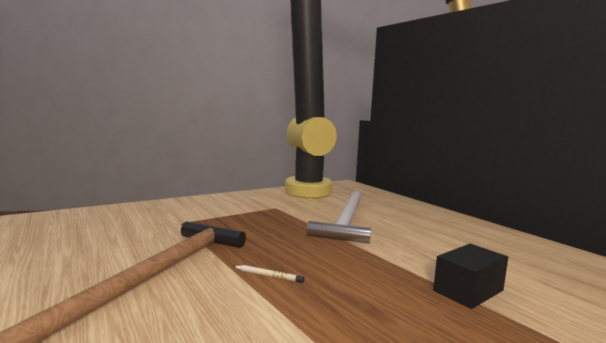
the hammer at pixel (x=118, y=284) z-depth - 43.0 cm
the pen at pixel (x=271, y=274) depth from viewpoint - 50.1 cm
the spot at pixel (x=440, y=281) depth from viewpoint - 47.2 cm
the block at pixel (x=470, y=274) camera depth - 43.9 cm
